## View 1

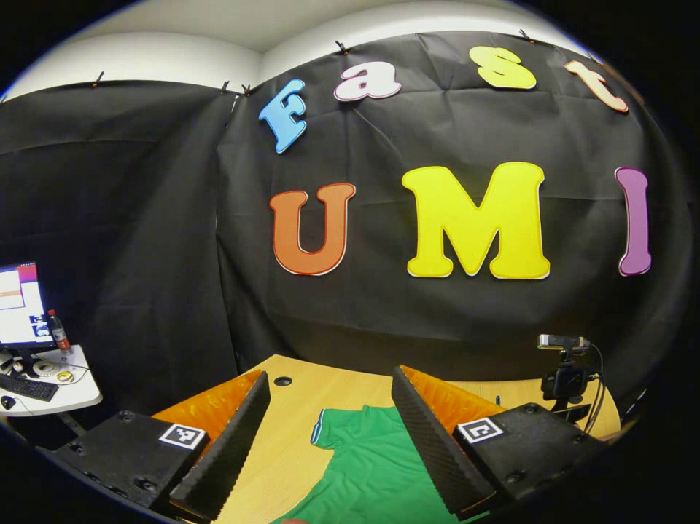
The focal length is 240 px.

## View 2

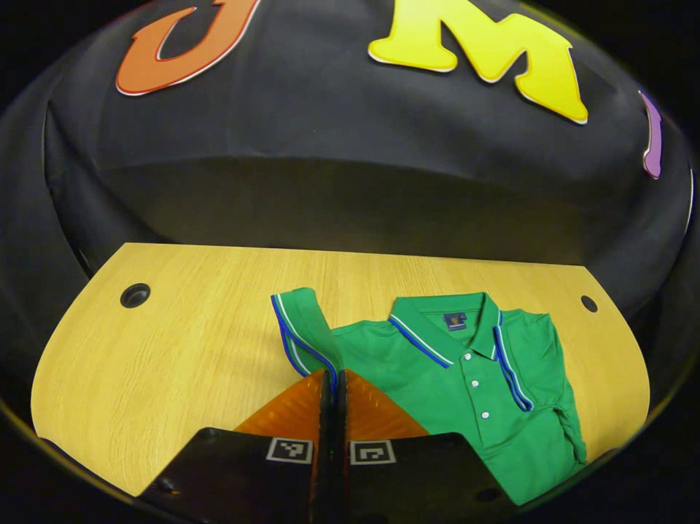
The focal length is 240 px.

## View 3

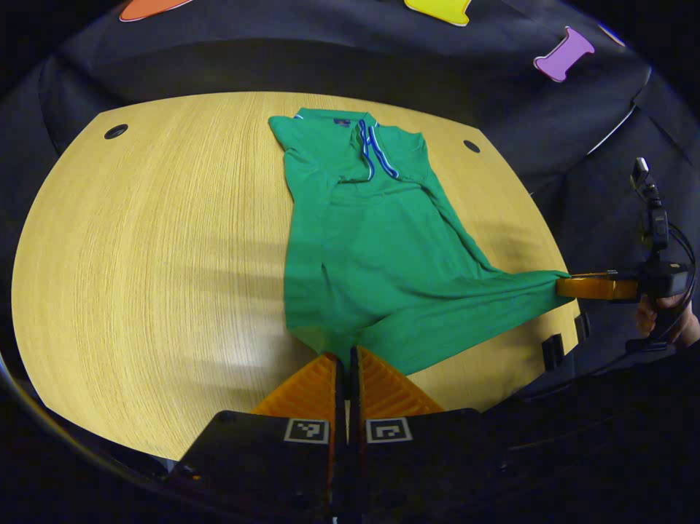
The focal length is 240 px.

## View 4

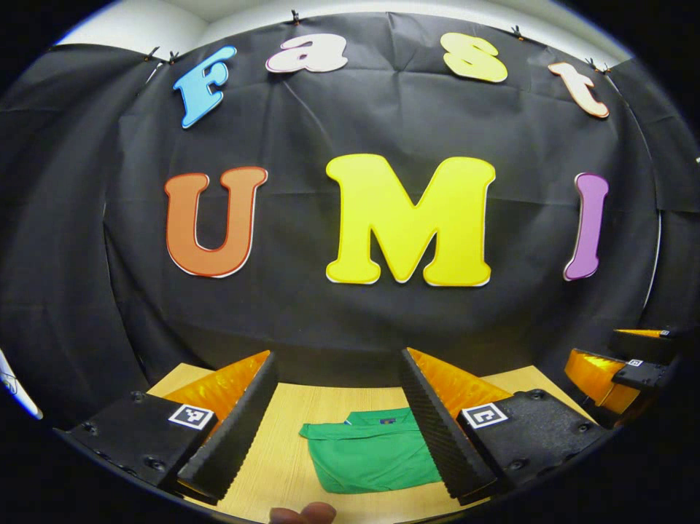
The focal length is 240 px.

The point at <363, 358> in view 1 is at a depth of 58.3 cm.
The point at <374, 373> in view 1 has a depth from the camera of 57.7 cm.
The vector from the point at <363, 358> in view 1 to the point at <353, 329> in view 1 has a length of 10.3 cm.
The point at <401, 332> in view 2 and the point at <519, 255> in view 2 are 31.2 cm apart.
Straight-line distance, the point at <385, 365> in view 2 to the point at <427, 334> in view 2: 6.5 cm.
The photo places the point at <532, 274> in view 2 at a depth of 34.7 cm.
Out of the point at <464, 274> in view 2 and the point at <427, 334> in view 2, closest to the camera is the point at <427, 334> in view 2.
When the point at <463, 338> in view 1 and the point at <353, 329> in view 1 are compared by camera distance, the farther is the point at <353, 329> in view 1.
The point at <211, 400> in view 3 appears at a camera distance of 16.3 cm.
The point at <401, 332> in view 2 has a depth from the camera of 24.3 cm.
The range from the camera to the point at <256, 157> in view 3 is 26.8 cm.
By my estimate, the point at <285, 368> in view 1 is 61.2 cm from the camera.
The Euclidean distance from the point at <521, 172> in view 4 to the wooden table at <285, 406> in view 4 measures 69.8 cm.
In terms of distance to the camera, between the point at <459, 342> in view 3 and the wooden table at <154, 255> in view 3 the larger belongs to the point at <459, 342> in view 3.
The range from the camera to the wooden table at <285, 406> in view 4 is 36.2 cm.
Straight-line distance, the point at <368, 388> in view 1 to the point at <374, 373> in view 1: 6.8 cm.
